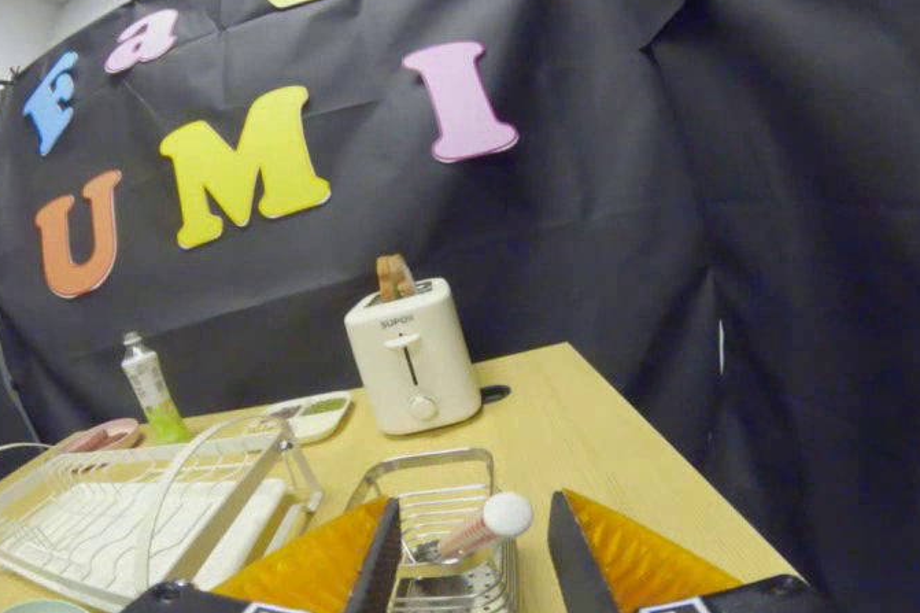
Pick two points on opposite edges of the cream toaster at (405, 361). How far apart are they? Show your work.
Physical size: about 11.8 cm
Edge pixels: (360, 374), (465, 344)
Apparent size = sqrt((465 - 360)^2 + (374 - 344)^2) = 109 px
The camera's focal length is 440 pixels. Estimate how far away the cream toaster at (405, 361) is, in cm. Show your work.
Depth = focal length * physical size / apparent size = 440 * 11.8 / 109 = 47.6 cm
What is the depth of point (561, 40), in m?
0.714
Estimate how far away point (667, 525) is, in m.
0.230
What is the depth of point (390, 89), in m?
0.719
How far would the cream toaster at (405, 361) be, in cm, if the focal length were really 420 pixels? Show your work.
Depth = focal length * physical size / apparent size = 420 * 11.8 / 109 = 45.5 cm
